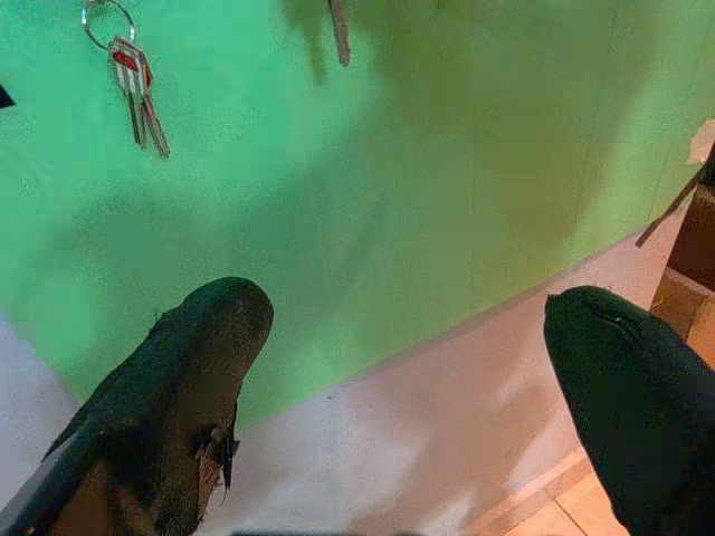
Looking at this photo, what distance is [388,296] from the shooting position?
0.348 metres

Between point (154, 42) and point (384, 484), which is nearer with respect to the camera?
point (154, 42)

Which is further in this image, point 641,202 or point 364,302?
point 641,202

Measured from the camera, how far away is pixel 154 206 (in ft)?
0.749

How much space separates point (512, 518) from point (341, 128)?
80.6 centimetres

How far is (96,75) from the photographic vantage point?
0.188 m

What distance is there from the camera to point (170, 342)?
2.79 inches

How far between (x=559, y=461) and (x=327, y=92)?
86.4 centimetres

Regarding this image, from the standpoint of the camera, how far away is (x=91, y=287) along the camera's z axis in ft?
0.770

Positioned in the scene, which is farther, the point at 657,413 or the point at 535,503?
the point at 535,503

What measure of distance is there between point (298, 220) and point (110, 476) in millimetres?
225

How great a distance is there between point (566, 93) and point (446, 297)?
0.588 feet

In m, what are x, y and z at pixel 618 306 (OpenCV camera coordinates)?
(0.046, 0.007, 0.082)

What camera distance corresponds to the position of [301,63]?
224 mm

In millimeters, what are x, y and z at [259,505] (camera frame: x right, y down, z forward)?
(-95, 223, 423)

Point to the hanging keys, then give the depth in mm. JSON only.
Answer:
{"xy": [137, 88], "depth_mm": 192}

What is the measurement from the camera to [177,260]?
0.250 meters

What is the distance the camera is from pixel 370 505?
0.542 metres
